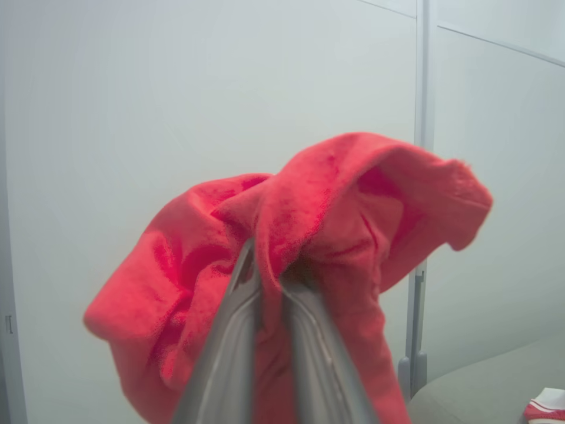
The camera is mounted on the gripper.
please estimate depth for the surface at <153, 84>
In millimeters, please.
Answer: 511
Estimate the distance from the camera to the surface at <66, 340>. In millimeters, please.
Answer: 512
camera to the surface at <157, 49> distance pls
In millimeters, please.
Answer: 505
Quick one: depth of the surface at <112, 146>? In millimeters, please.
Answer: 500
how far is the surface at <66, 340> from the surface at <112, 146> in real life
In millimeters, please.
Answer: 366
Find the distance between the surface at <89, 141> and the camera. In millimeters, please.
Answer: 485
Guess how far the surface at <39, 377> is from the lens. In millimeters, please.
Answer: 500
